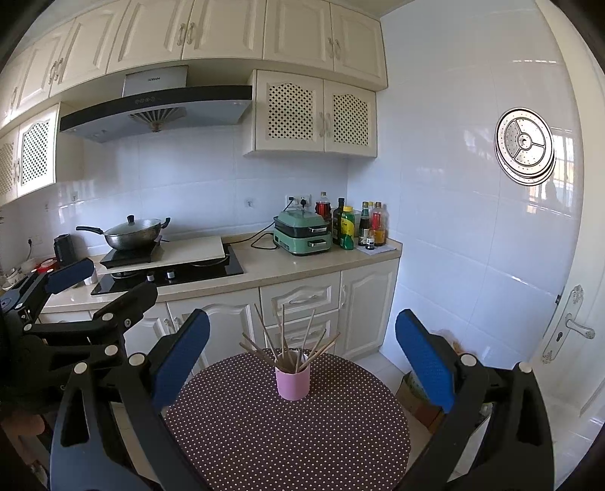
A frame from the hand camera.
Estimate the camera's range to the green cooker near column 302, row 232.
around 1123mm
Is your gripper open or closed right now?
My gripper is open, with its two jaws spread wide apart.
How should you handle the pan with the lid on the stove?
Grip it firmly by its long dark handle and keep it level so the lid doesn't slide off, taking care in case it is hot.
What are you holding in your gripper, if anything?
I'm not holding anything; there is nothing between my jaws.
